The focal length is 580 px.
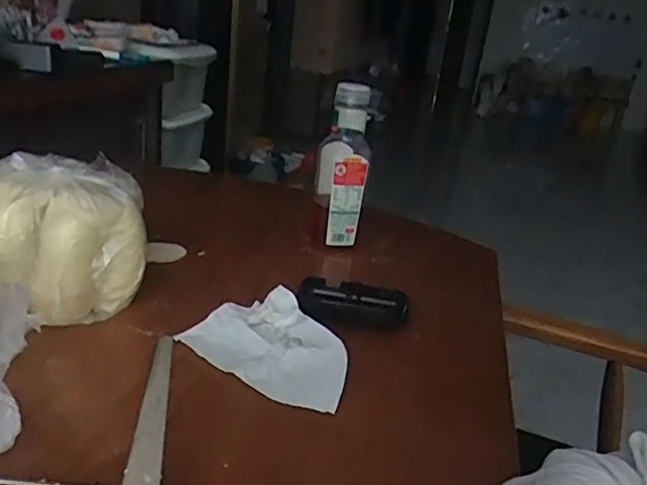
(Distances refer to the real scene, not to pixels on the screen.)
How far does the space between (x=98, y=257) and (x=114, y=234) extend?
2.4 cm

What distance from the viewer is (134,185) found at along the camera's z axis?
590mm

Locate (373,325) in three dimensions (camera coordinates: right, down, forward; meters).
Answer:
(0.049, 0.082, 0.576)

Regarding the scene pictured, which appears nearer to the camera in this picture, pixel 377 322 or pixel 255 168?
pixel 377 322

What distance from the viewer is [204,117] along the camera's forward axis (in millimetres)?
1853

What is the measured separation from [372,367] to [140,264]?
0.233 meters

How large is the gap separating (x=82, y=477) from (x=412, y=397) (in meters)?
0.247

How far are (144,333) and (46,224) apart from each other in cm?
12.7

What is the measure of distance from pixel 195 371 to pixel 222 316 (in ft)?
0.228

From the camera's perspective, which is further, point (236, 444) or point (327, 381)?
point (327, 381)

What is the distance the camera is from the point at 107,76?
127.1 cm

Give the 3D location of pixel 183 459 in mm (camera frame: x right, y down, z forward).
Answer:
(-96, 149, 398)

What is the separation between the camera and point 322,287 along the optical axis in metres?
0.608

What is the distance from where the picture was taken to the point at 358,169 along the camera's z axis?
0.710 m

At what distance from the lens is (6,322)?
40.4 centimetres

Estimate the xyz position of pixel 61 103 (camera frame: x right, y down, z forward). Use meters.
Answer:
(-0.528, -0.279, 1.171)

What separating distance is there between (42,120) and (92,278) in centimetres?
77.4

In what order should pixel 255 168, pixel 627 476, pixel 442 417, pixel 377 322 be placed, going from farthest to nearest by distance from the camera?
pixel 255 168
pixel 377 322
pixel 442 417
pixel 627 476

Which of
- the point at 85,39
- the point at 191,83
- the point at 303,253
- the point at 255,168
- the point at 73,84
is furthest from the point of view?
the point at 255,168

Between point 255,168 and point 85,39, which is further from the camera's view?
point 255,168

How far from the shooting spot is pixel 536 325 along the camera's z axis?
1.005 m

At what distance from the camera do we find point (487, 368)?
0.527 meters

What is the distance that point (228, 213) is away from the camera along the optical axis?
81.0 centimetres
